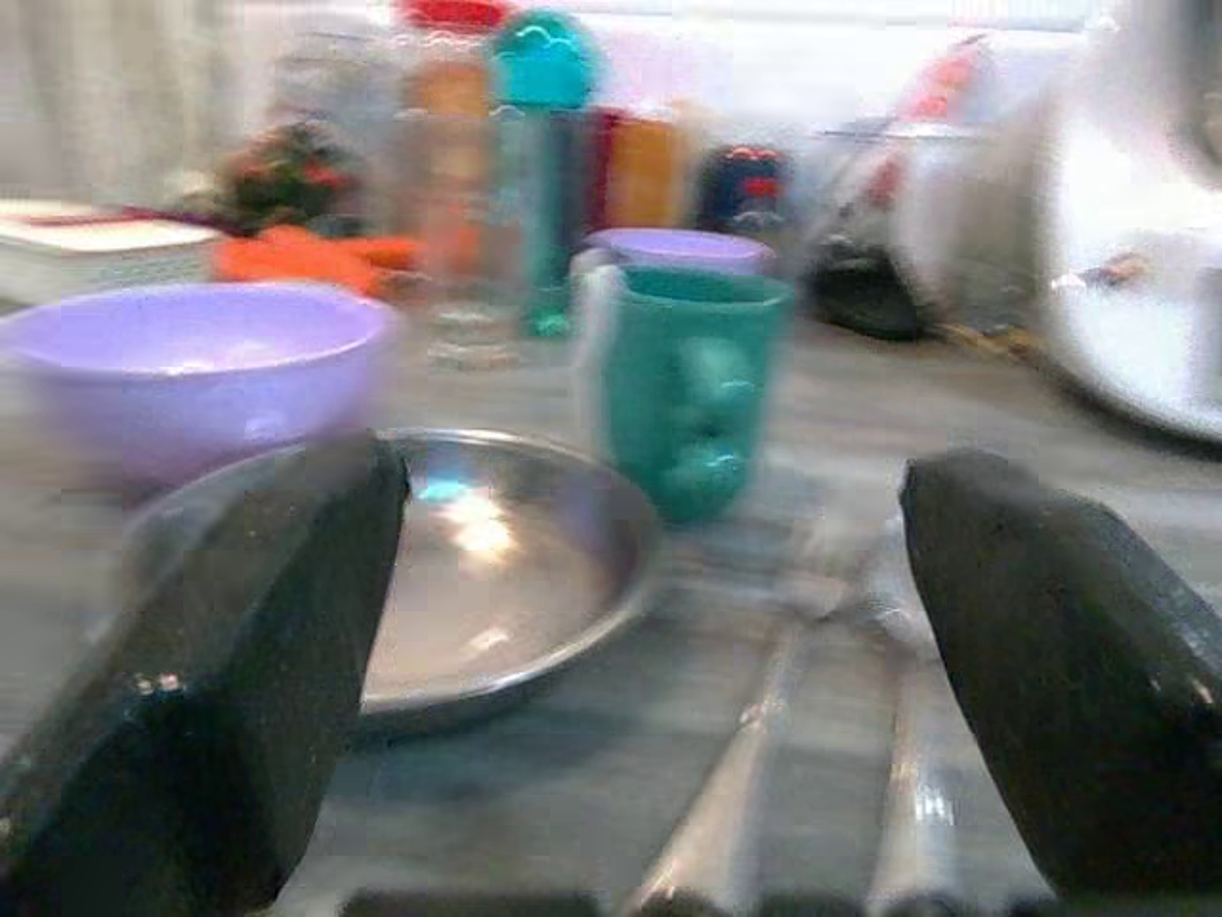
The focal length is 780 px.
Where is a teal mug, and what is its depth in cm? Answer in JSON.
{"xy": [676, 348], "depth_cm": 26.3}
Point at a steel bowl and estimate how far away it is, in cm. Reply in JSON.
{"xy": [527, 562], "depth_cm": 26.6}
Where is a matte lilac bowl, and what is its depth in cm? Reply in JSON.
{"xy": [172, 383], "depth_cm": 25.4}
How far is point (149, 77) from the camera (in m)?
0.872
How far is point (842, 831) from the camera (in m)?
0.181
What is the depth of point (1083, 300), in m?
0.451
